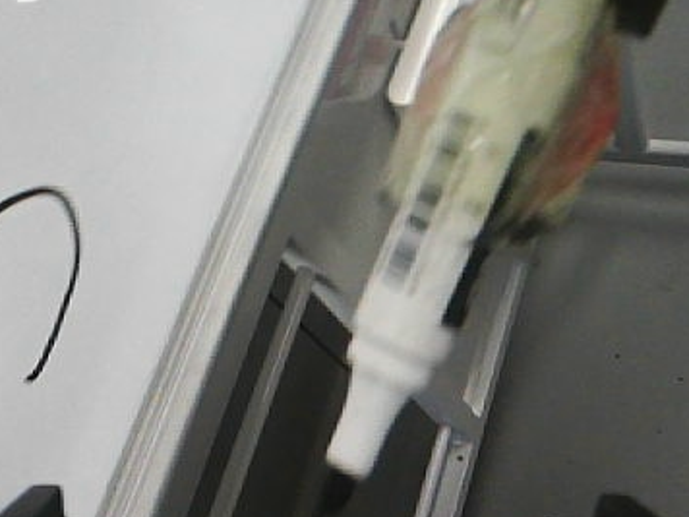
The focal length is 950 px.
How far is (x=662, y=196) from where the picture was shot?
3.951ft

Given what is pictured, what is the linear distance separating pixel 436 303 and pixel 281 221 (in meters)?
0.27

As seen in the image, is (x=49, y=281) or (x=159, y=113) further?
(x=159, y=113)

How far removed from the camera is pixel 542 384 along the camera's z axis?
1.15 m

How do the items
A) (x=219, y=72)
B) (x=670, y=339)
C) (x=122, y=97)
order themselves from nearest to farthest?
(x=122, y=97), (x=219, y=72), (x=670, y=339)

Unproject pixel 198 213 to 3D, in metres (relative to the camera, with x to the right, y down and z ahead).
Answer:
(-0.053, -0.016, 0.347)

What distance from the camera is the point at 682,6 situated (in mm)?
1316

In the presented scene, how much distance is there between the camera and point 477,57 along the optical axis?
123 millimetres

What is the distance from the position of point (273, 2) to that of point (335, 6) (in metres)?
0.03

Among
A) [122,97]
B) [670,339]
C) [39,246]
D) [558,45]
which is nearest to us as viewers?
[558,45]

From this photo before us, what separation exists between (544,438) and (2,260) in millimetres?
909

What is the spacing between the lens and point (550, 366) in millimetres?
1159

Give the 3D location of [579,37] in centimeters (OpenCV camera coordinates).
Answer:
(2.9, -2.7, 12.0)

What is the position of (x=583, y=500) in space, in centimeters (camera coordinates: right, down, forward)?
(26.8, 27.2, 107.2)

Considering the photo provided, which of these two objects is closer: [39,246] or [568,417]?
[39,246]

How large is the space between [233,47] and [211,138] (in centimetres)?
3.7

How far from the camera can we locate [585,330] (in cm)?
116.4

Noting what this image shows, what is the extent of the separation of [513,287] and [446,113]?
0.66 meters

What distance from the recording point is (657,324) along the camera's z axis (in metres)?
1.14

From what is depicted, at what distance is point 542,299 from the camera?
120.3 centimetres

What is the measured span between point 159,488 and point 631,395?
88.4 cm

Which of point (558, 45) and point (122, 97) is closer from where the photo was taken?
point (558, 45)

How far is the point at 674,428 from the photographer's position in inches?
42.23
